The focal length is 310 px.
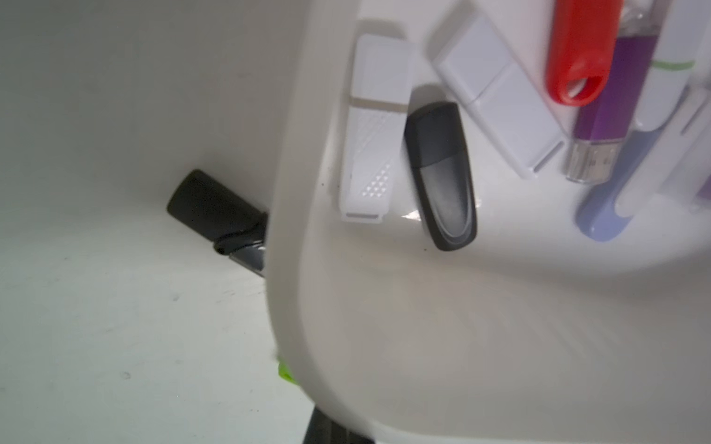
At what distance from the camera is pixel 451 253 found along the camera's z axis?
0.429ft

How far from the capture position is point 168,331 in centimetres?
12.7

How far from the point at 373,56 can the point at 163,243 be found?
0.305 ft

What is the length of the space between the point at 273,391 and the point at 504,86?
157 millimetres

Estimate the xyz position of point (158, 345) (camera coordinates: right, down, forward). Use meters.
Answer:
(-0.083, 0.049, 0.129)

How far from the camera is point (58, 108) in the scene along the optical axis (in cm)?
8.8

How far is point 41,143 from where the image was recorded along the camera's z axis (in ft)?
0.298

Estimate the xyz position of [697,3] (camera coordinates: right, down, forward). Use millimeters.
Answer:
(107, -64, 103)

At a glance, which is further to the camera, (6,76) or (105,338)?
(105,338)

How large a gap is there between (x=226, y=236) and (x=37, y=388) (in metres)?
0.111

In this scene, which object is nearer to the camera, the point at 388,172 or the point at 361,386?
the point at 361,386

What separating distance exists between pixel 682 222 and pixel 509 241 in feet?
0.280

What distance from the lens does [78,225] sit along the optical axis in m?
0.103

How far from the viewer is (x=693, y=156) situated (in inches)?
5.04

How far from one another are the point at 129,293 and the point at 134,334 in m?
0.020

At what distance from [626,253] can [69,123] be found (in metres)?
0.221

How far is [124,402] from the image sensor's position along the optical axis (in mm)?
138

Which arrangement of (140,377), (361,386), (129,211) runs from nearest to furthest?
(361,386) < (129,211) < (140,377)

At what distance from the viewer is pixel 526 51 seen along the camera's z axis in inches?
4.08

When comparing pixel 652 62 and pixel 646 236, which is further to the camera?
pixel 646 236

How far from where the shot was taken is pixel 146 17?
0.084 meters

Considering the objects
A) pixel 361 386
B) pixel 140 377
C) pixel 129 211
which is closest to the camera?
pixel 361 386

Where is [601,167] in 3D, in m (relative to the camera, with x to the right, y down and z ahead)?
(0.091, -0.019, 0.119)
